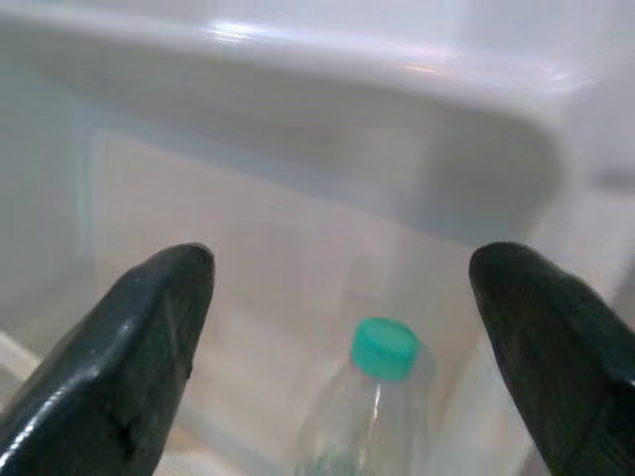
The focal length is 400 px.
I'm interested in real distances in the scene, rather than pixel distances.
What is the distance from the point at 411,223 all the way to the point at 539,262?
0.300ft

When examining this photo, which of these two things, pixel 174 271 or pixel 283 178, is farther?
pixel 283 178

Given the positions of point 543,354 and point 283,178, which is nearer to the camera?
point 543,354

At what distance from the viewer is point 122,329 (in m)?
0.060

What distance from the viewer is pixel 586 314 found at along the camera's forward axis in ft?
0.215

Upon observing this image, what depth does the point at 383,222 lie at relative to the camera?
18.3 centimetres

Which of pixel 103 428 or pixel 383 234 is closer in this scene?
pixel 103 428

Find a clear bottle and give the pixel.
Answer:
(372,416)

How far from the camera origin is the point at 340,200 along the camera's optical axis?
0.191m

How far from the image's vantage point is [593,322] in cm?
6.4

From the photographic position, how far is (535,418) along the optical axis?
0.074m

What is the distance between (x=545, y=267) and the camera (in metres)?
0.081

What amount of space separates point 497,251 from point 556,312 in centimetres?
2.5

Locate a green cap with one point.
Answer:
[385,348]

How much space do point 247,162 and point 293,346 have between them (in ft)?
0.345

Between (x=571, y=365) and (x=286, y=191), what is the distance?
156mm

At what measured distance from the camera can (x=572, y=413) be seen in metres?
0.065

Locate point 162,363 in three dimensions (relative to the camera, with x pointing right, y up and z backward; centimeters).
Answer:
(-2.6, -2.2, -6.6)

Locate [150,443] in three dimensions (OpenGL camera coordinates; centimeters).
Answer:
(-2.8, -3.5, -6.6)
